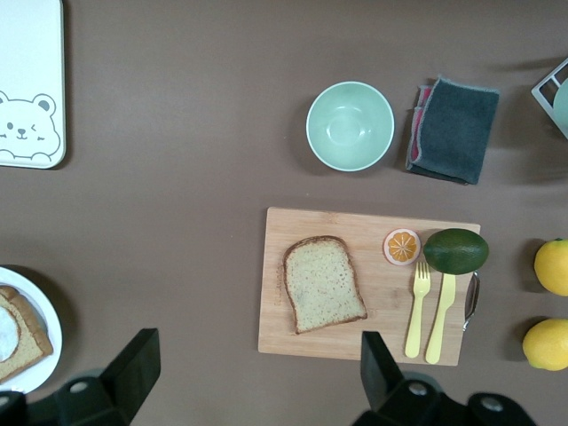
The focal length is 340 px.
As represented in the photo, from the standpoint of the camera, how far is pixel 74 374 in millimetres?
583

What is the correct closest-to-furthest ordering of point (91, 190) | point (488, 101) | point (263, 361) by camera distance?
point (488, 101), point (91, 190), point (263, 361)

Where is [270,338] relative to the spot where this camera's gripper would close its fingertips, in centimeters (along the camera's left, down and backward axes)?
(1.5, 14.3, -39.5)

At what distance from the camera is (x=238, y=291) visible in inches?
22.00

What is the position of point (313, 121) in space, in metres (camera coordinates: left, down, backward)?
(-0.039, -0.133, -0.489)

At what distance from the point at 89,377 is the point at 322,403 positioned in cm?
56.0

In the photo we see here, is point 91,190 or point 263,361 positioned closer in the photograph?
point 91,190

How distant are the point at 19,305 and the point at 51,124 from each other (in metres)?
0.285

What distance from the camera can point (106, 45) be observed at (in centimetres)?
50.8

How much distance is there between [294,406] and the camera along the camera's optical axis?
0.586 m

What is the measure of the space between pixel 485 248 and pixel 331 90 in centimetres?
30.6

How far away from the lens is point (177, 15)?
50.1 cm

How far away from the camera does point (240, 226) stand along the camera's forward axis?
54.4 centimetres

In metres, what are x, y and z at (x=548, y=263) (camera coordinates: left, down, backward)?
(-0.395, 0.073, -0.512)

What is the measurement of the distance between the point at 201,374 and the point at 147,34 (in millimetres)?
547

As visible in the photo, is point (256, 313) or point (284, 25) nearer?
point (284, 25)

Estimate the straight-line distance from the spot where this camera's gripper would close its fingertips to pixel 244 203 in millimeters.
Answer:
387

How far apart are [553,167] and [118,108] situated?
0.675 metres

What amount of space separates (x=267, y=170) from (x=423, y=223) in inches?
10.01

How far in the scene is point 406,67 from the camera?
20.01 inches

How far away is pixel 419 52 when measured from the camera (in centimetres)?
50.5

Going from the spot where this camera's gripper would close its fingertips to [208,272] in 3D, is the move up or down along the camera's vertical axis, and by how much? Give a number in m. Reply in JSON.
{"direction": "down", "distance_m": 0.033}

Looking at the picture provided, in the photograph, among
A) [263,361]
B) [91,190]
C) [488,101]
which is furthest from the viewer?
[263,361]

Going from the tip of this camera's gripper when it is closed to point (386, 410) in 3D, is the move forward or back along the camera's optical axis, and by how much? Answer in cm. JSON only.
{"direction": "back", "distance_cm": 6.9}

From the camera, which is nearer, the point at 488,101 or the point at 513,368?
the point at 488,101

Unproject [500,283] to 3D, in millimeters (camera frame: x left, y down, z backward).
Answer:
(-348, 112, -552)

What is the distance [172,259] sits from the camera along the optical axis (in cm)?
55.2
